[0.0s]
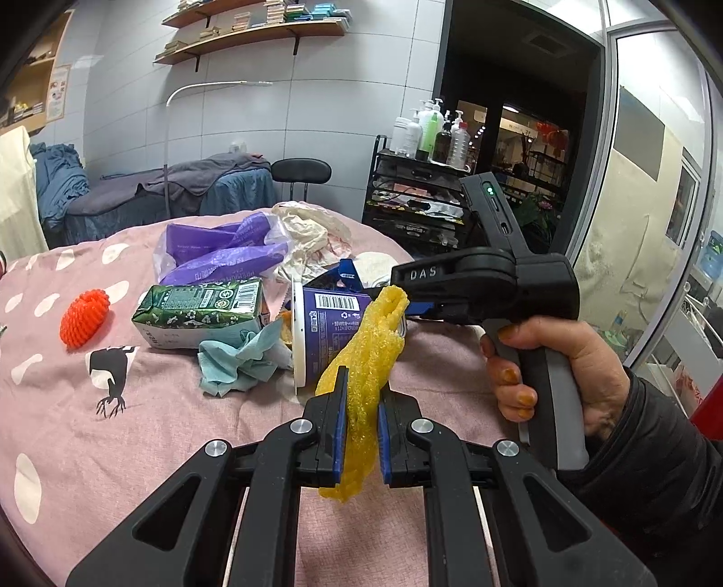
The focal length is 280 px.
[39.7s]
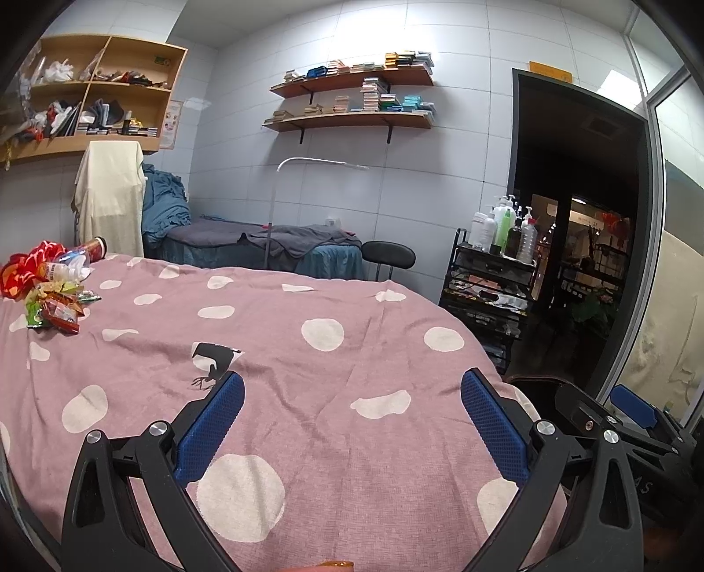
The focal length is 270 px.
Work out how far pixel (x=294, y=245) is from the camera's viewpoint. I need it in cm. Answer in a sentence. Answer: The distance between the camera and pixel (x=294, y=245) comes out to 108.9 cm.
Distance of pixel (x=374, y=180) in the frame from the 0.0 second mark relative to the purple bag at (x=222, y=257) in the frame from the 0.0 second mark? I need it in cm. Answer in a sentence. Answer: Between the purple bag at (x=222, y=257) in the frame from the 0.0 second mark and pixel (x=374, y=180) in the frame from the 0.0 second mark, the distance is 74.2 cm.
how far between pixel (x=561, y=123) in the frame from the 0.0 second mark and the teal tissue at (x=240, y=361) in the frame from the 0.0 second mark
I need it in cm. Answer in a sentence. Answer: Going straight from pixel (x=561, y=123) in the frame from the 0.0 second mark to the teal tissue at (x=240, y=361) in the frame from the 0.0 second mark covers 507.3 cm.
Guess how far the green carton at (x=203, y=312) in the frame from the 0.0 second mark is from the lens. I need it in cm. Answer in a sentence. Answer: From where the picture was taken, the green carton at (x=203, y=312) in the frame from the 0.0 second mark is about 18.3 cm away.
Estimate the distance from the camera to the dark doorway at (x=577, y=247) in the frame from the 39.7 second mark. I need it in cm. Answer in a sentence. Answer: Judging by eye, the dark doorway at (x=577, y=247) in the frame from the 39.7 second mark is 309.4 cm from the camera.
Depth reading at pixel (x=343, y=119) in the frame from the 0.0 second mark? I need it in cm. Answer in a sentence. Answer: Seen from the camera, pixel (x=343, y=119) in the frame from the 0.0 second mark lies at a depth of 115.9 cm.
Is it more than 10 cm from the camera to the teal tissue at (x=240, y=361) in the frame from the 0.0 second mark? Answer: yes
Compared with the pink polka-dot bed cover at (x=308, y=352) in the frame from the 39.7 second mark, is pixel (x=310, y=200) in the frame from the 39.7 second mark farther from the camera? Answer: yes
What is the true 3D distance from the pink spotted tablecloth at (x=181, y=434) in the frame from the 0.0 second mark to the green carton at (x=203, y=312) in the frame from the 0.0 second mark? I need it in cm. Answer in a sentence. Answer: The real-world distance between the pink spotted tablecloth at (x=181, y=434) in the frame from the 0.0 second mark and the green carton at (x=203, y=312) in the frame from the 0.0 second mark is approximately 9.1 cm.
